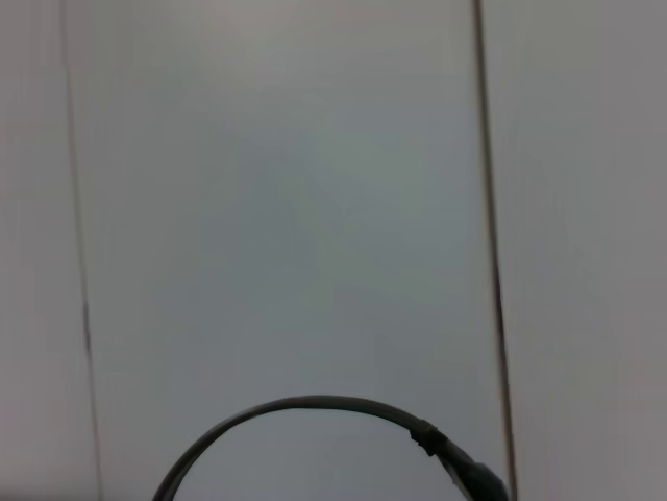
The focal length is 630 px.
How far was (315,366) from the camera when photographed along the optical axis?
49.0 centimetres

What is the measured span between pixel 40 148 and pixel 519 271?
1.502ft

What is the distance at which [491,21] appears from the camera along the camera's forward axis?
41.6 centimetres

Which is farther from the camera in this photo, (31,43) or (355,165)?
(31,43)

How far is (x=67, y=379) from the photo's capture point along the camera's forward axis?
1.997 ft

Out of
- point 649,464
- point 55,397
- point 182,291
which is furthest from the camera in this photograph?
point 55,397

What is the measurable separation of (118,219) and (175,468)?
225 millimetres

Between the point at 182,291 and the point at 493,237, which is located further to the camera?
the point at 182,291

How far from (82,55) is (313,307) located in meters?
0.32

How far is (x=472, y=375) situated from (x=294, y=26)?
0.29m

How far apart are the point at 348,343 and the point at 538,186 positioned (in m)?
0.18

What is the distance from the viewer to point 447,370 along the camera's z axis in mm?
443

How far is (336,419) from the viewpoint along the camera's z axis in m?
0.48

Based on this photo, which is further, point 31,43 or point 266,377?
point 31,43

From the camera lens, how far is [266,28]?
1.609 feet

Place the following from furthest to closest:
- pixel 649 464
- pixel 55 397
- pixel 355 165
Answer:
pixel 55 397, pixel 355 165, pixel 649 464

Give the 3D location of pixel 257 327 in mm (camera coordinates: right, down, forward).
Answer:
(-67, 61, 510)

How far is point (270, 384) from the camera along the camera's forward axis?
1.670 ft

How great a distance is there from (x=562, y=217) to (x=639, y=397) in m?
0.12

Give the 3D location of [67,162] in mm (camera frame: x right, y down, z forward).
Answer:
(-254, -83, 591)

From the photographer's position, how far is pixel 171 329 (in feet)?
1.80

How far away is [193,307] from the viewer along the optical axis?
538 millimetres

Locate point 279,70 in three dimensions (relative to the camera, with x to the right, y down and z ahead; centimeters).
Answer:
(-4.7, -14.0, 48.7)
